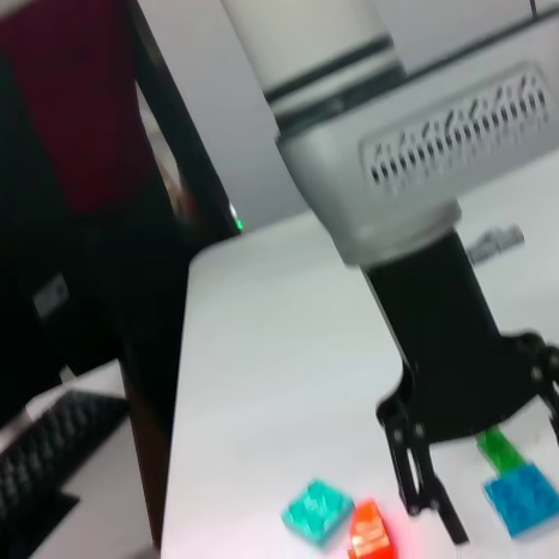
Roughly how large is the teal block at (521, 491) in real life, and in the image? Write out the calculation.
True size ~ 3.0 cm
Edge pixels: (511, 472), (538, 524)
Apparent size = sqrt((538 - 511)**2 + (524 - 472)**2) = 59 px
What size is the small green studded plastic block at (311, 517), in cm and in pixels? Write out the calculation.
True size ~ 3.1 cm
Edge pixels: (297, 534), (335, 490)
Apparent size = sqrt((335 - 297)**2 + (534 - 490)**2) = 58 px
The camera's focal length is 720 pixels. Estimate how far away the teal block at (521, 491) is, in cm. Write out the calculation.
Depth = focal length * true size / apparent size = 720 * 3.0 / 59 = 36.6 cm
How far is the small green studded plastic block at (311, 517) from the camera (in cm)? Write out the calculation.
Depth = focal length * true size / apparent size = 720 * 3.1 / 58 = 38.5 cm
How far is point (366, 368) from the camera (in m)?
0.507
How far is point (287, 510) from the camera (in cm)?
41.3
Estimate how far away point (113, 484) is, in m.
0.811
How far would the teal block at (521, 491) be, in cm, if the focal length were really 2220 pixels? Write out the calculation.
Depth = focal length * true size / apparent size = 2220 * 3.0 / 59 = 112.9 cm
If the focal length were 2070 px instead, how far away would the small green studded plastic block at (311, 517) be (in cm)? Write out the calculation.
Depth = focal length * true size / apparent size = 2070 * 3.1 / 58 = 110.6 cm
